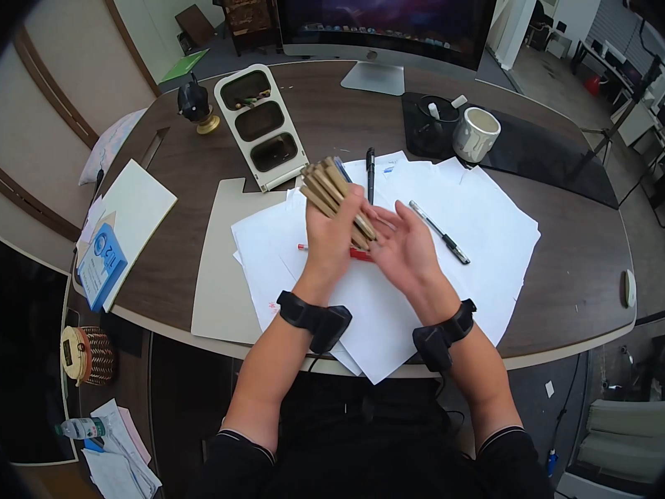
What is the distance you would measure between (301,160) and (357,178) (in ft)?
0.361

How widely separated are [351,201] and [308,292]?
121 mm

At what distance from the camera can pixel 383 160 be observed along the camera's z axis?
47.4 centimetres

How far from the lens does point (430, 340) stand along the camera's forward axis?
0.857ft

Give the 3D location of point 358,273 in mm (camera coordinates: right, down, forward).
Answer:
(42, 40, 411)

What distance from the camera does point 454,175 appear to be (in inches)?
17.86

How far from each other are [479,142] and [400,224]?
0.876 ft

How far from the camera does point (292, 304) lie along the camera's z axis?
1.036 feet

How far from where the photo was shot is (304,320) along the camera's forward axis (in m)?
0.312

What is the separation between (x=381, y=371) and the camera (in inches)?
13.28

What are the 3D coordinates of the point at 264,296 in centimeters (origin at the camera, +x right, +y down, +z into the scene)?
(-11.1, 7.6, 40.1)

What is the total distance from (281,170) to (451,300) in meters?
0.362

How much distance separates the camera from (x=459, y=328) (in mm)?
278

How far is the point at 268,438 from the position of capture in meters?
0.252

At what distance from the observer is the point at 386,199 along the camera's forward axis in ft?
1.424

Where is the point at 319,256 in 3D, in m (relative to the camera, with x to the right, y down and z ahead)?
(-0.016, 0.009, 0.303)

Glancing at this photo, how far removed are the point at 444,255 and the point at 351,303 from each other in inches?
6.95
